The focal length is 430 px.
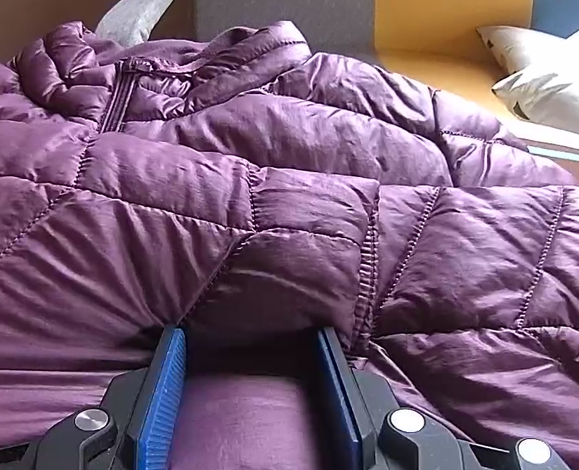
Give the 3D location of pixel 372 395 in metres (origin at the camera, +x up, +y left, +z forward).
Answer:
(-0.035, -0.019, 0.089)

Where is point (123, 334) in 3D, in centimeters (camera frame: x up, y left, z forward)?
(-2.9, 4.7, 11.5)

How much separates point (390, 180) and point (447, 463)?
130 millimetres

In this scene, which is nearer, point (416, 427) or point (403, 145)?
point (416, 427)

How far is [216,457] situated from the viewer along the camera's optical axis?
0.298 feet

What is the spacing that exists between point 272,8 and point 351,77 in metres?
0.690

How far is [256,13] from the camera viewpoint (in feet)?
2.618

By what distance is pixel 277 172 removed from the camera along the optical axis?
0.471 ft

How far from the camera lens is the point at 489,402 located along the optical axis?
0.104 m

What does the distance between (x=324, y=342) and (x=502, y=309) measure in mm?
56

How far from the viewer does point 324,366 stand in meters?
0.104

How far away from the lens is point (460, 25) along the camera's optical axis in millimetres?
801

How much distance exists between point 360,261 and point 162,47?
20.3 centimetres

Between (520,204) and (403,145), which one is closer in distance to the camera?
(520,204)

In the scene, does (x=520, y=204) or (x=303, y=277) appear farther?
(x=520, y=204)

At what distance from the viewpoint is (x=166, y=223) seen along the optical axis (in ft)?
0.405

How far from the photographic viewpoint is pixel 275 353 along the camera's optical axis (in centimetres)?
12.1

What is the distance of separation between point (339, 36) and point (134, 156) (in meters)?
0.798

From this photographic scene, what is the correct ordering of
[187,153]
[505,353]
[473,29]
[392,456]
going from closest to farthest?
[392,456]
[505,353]
[187,153]
[473,29]

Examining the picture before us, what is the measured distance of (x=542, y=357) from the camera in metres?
0.109

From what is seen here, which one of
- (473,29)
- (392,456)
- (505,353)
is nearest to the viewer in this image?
(392,456)

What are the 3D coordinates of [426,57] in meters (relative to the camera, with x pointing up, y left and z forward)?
(0.366, -0.293, 0.817)

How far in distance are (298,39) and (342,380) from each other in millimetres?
209
